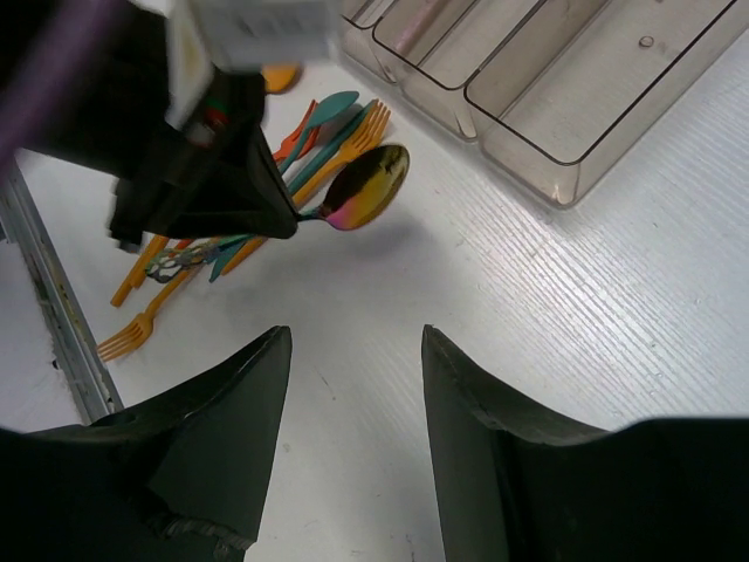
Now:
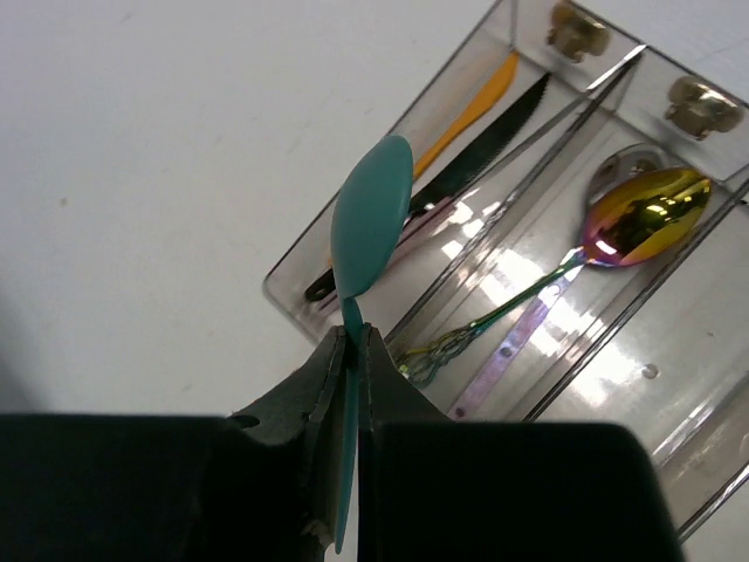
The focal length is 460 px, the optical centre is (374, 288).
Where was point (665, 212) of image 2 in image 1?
out of view
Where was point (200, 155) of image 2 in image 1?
out of view
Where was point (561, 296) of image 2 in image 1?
out of view
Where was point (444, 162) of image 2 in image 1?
out of view
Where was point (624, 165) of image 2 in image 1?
out of view
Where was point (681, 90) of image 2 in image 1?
out of view
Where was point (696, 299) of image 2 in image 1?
out of view
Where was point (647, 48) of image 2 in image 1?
out of view
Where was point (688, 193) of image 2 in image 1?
out of view
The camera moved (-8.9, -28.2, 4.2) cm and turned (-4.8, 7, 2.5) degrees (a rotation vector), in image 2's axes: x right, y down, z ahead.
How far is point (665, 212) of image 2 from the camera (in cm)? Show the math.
Same point in image 1: out of view, so can't triangulate
Estimated depth ≈ 22.5 cm
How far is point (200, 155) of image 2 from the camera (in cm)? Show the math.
Same point in image 1: out of view, so can't triangulate
Estimated depth ≈ 35.9 cm
